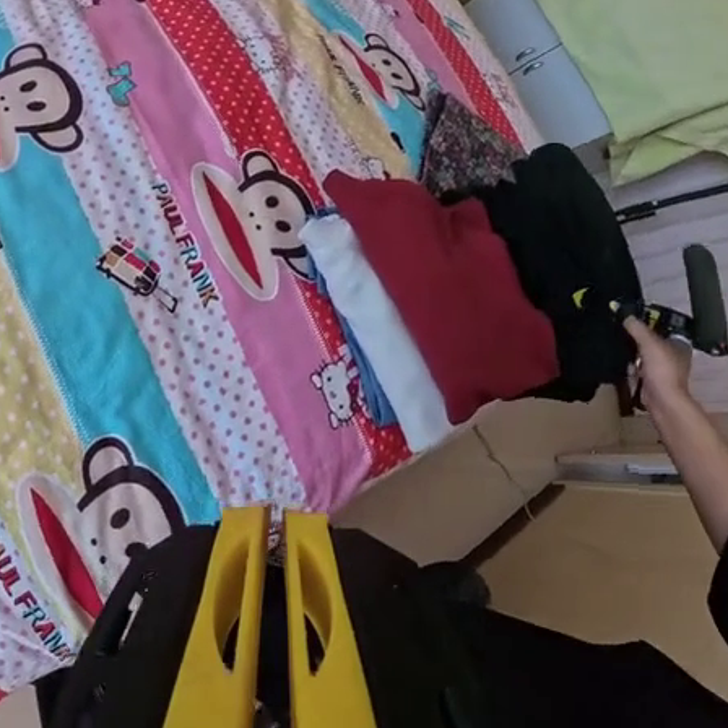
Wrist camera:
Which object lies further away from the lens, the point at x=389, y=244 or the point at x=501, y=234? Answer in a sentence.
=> The point at x=501, y=234 is farther.
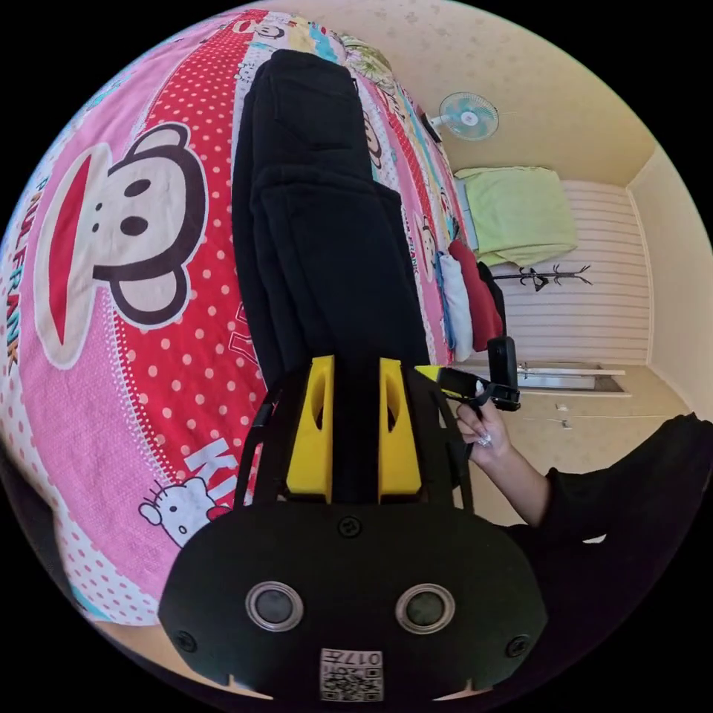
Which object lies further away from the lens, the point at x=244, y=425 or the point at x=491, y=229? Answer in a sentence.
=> The point at x=491, y=229 is farther.
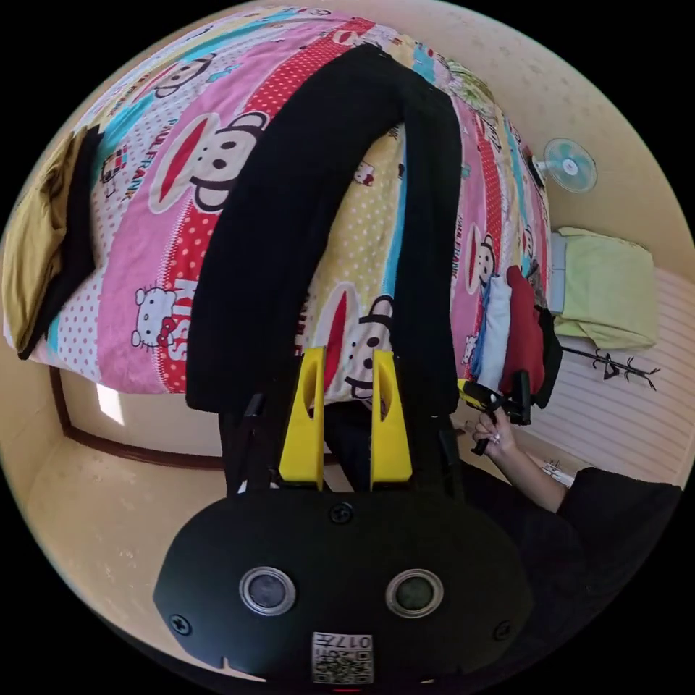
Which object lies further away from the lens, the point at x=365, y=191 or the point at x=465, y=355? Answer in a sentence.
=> The point at x=465, y=355 is farther.
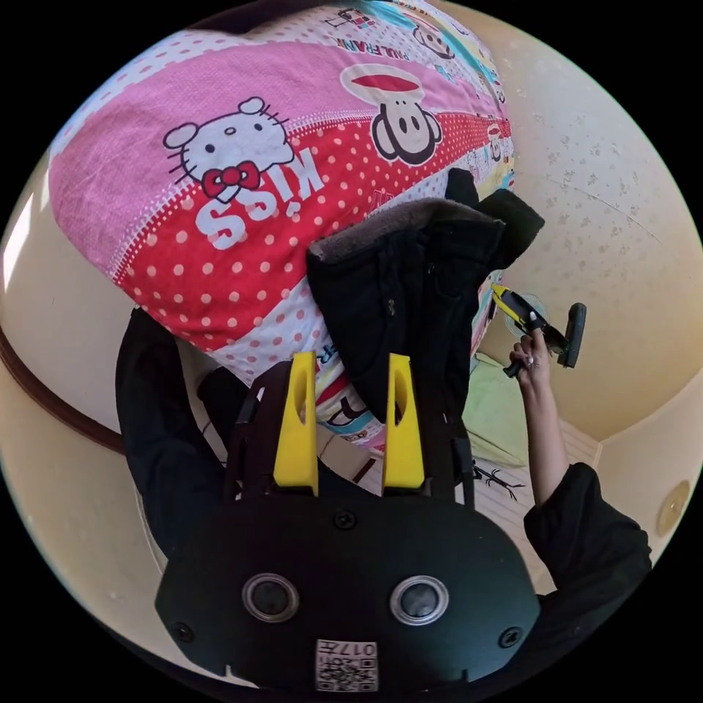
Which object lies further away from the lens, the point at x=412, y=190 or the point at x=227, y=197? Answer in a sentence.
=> The point at x=412, y=190 is farther.
